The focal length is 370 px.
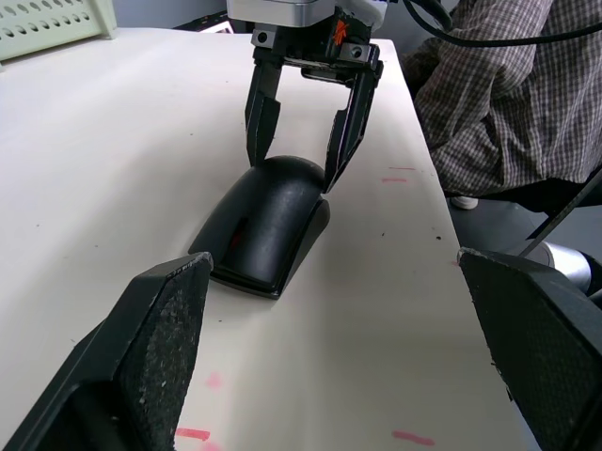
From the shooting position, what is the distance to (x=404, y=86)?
1.630 ft

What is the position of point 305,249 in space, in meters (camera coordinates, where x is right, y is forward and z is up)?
(0.001, 0.222, -0.015)

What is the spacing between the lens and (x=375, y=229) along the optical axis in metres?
0.25

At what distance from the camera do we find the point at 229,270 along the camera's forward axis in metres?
0.20

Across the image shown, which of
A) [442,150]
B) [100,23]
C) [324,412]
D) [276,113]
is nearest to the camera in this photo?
[324,412]

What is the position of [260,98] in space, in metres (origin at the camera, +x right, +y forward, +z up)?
(-0.027, 0.234, 0.080)

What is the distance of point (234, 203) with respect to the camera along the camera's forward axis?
8.77 inches

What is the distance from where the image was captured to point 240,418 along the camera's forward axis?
0.485 ft

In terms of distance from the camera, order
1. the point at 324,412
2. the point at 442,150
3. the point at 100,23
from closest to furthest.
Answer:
1. the point at 324,412
2. the point at 100,23
3. the point at 442,150

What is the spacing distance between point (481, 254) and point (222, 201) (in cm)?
17.2

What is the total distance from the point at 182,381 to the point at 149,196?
0.22 metres

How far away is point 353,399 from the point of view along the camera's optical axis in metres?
0.15

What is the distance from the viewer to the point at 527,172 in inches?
31.60

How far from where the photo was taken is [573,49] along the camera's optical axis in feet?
2.28

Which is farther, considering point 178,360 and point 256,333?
point 256,333

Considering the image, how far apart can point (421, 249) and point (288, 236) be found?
8.7 cm

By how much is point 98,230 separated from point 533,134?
0.83m

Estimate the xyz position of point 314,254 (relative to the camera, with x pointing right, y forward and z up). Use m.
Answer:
(0.007, 0.229, -0.018)

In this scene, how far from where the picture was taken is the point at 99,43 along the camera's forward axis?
64.9 centimetres

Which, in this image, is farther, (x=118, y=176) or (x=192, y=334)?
(x=118, y=176)

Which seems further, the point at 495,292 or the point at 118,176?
the point at 118,176

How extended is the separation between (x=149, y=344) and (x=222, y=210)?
0.16 metres

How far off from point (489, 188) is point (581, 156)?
0.18 m
